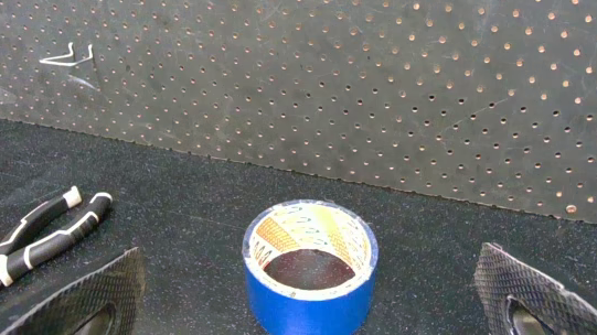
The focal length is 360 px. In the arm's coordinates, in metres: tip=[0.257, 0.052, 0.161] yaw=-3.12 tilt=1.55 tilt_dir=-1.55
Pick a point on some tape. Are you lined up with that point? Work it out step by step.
Tape: at (311, 265)
Going straight down, the gripper lands: below the picture
Gap right in the picture ≈ 0.002 m
Gap up in the picture ≈ 0.131 m
Picture right, in the arm's axes = (cos(yaw), sin(yaw)) = (cos(-3.12), sin(-3.12)) = (-1.000, -0.022)
Picture up, in the arm's axes = (-sin(yaw), cos(yaw)) = (0.022, -1.000)
Move = gap right × picture right + gap up × picture up = 0.002 × (-1.000, -0.022) + 0.131 × (0.022, -1.000) = (0.001, -0.131) m
Goal = tip + move = (0.257, 0.052) + (0.001, -0.131) = (0.258, -0.079) m
Distance to move = √(0.001² + (-0.131)²) = 0.131 m
Lined up (within 0.02 m)? 0.131 ≥ 0.02, so no
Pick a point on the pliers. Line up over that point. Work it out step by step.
Pliers: at (40, 254)
Going straight down, the gripper lands: below the picture
Gap right in the picture ≈ -0.214 m
Gap up in the picture ≈ 0.127 m
Picture right, in the arm's axes = (cos(yaw), sin(yaw)) = (cos(-3.12), sin(-3.12)) = (-1.000, -0.022)
Picture up, in the arm's axes = (-sin(yaw), cos(yaw)) = (0.022, -1.000)
Move = gap right × picture right + gap up × picture up = -0.214 × (-1.000, -0.022) + 0.127 × (0.022, -1.000) = (0.217, -0.122) m
Goal = tip + move = (0.257, 0.052) + (0.217, -0.122) = (0.474, -0.070) m
Distance to move = √(0.217² + (-0.122)²) = 0.249 m
Lined up before the move (within 0.02 m)? 0.249 ≥ 0.02, so no
